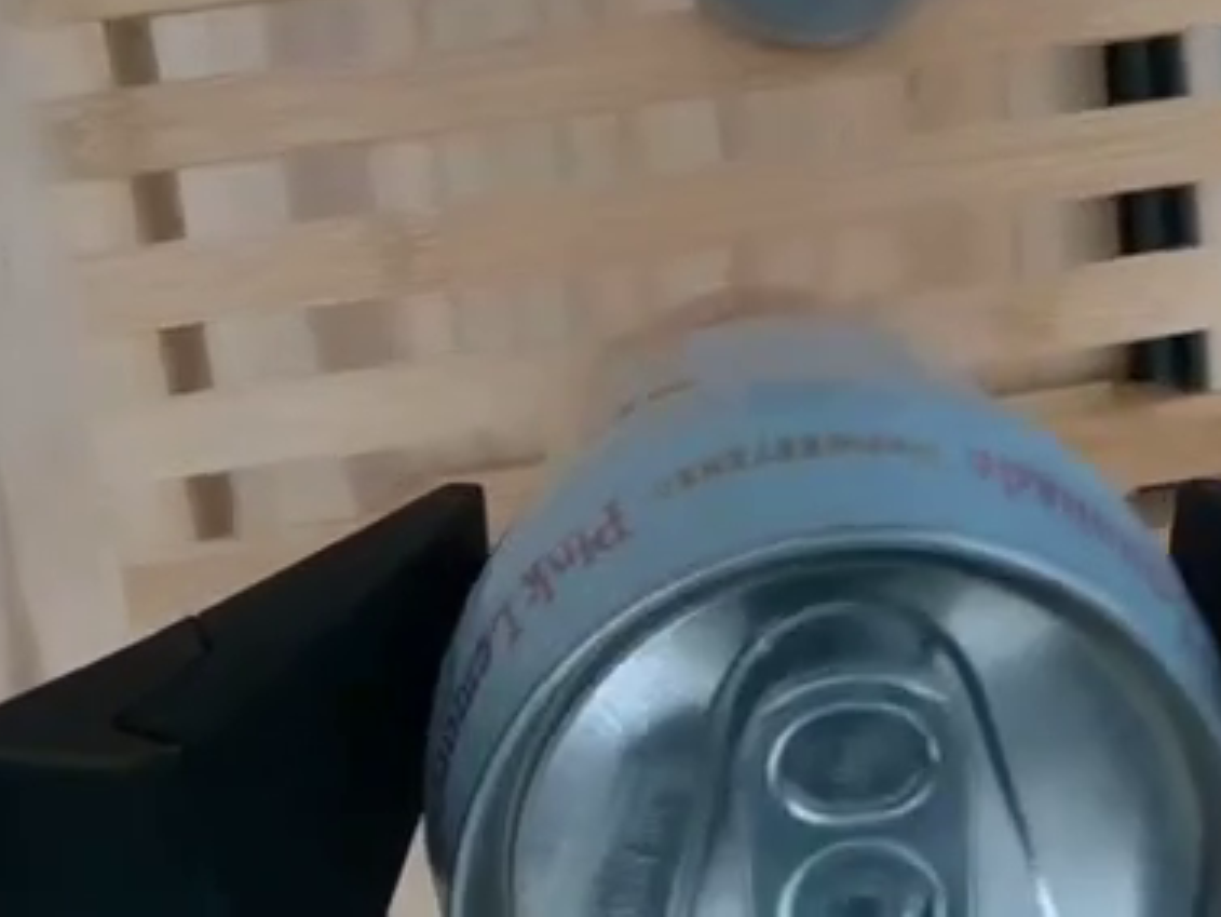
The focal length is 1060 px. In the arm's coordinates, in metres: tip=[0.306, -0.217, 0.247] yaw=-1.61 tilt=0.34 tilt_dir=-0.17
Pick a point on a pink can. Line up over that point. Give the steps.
Pink can: pixel (830, 675)
Going straight down, the gripper lands at: (843, 517)
Error right in the image ≈ -0.006 m
Error up in the image ≈ -0.004 m
Image right, in the arm's axes = (cos(yaw), sin(yaw)) = (cos(-1.61), sin(-1.61)) = (-0.039, -0.999)
Image up, in the arm's axes = (-sin(yaw), cos(yaw)) = (0.999, -0.039)
Move = error right × image right + error up × image up = -0.006 × (-0.039, -0.999) + (-0.004) × (0.999, -0.039) = (-0.004, 0.006) m
New position = tip + move = (0.306, -0.217) + (-0.004, 0.006) = (0.302, -0.211) m
Distance to move = √((-0.004)² + 0.006²) = 0.007 m
Already lined up (within 0.02 m)? 0.007 < 0.02, so yes
